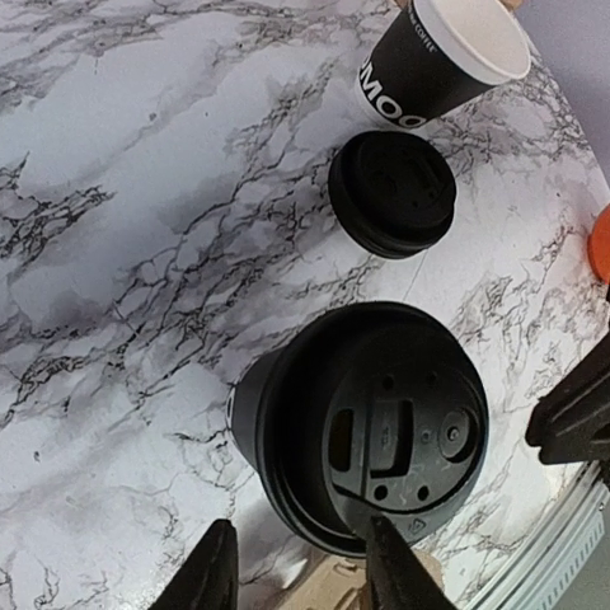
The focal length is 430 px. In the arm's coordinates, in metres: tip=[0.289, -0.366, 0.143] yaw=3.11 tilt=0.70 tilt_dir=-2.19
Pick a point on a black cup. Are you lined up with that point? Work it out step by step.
Black cup: at (359, 422)
Going straight down, the gripper lands at: (261, 504)
Offset right in the image ~ 0.024 m
Offset up in the image ~ 0.025 m
Image right, in the arm's axes = (cos(yaw), sin(yaw)) = (cos(3.11), sin(3.11)) = (-1.000, 0.032)
Image up, in the arm's axes = (-sin(yaw), cos(yaw)) = (-0.032, -1.000)
Move = offset right * image right + offset up * image up = 0.024 * (-1.000, 0.032) + 0.025 * (-0.032, -1.000) = (-0.025, -0.024) m
Target = tip + move = (0.289, -0.366) + (-0.025, -0.024) = (0.264, -0.390) m
Length of the move = sqrt((-0.025)**2 + (-0.024)**2) = 0.035 m
Lined up (within 0.02 m)? 0.035 >= 0.02, so no
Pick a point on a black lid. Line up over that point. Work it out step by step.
Black lid: at (393, 187)
Going straight down, the gripper lands at: (261, 504)
Offset right in the image ~ 0.113 m
Offset up in the image ~ 0.151 m
Image right, in the arm's axes = (cos(yaw), sin(yaw)) = (cos(3.11), sin(3.11)) = (-1.000, 0.032)
Image up, in the arm's axes = (-sin(yaw), cos(yaw)) = (-0.032, -1.000)
Move = offset right * image right + offset up * image up = 0.113 * (-1.000, 0.032) + 0.151 * (-0.032, -1.000) = (-0.118, -0.147) m
Target = tip + move = (0.289, -0.366) + (-0.118, -0.147) = (0.171, -0.513) m
Length of the move = sqrt((-0.118)**2 + (-0.147)**2) = 0.189 m
Already lined up (within 0.02 m)? 0.189 >= 0.02, so no
